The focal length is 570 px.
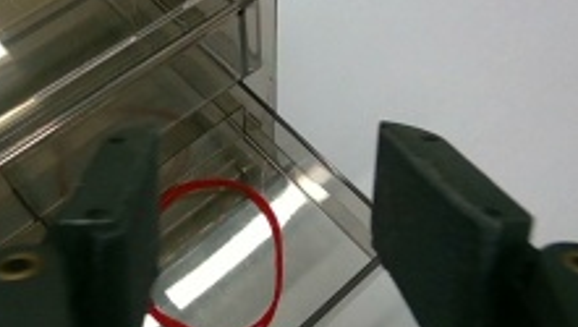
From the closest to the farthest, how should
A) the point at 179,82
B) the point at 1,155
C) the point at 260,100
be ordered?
the point at 1,155, the point at 179,82, the point at 260,100

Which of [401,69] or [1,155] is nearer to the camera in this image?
[1,155]

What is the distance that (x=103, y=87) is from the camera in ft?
0.42

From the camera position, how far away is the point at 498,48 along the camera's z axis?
0.28 meters

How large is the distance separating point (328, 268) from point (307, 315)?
0.02 m

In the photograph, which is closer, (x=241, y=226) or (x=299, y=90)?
(x=241, y=226)

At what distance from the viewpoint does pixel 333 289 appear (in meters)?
0.22

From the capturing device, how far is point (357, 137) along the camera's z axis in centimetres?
25.4

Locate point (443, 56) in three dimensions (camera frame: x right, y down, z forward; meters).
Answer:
(0.073, -0.052, 0.279)

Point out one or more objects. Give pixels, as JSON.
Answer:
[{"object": "red rubber band", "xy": [226, 268]}]

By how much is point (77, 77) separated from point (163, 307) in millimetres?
111

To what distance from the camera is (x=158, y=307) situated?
0.21 metres

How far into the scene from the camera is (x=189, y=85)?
6.13 inches

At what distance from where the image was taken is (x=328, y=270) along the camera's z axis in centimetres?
22.2

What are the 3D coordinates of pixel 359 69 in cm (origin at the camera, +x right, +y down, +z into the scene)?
(3.3, -4.5, 27.4)

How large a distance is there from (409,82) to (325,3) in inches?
2.49

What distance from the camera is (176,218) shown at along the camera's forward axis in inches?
8.90

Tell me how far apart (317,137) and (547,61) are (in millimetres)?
118
